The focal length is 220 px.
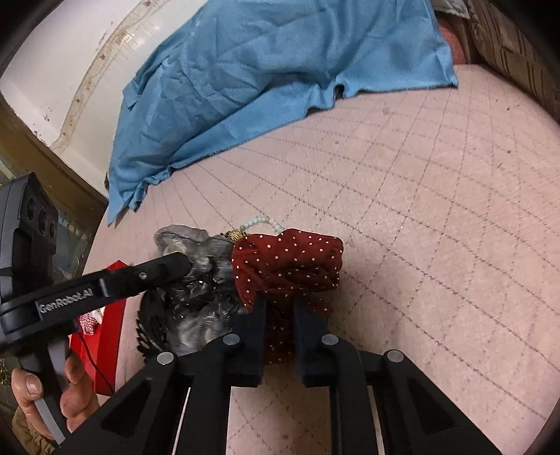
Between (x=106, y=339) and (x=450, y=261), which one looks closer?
(x=450, y=261)

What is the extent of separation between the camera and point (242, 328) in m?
0.086

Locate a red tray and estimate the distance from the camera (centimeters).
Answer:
[108,336], 23.5 centimeters

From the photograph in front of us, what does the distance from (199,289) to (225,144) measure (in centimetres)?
32.6

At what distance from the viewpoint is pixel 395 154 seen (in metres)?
0.180

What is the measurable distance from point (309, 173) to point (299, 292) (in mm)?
151

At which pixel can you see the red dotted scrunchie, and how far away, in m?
(290, 265), 0.127 m

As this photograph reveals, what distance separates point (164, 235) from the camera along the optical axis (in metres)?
0.157

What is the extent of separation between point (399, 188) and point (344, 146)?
91 millimetres

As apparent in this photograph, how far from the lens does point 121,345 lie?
0.244 m

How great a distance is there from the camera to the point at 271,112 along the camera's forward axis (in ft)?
1.113

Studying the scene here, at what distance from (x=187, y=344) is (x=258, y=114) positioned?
0.376 meters

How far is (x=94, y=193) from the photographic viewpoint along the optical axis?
92.1 cm

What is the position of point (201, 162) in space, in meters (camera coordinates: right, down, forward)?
(-0.155, -0.164, 0.404)

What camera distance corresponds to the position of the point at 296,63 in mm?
267

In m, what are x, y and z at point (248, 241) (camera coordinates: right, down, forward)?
(-0.017, -0.001, 0.129)

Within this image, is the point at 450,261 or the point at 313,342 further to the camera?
the point at 450,261

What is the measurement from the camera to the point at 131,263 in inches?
13.58

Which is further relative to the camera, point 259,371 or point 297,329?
point 297,329
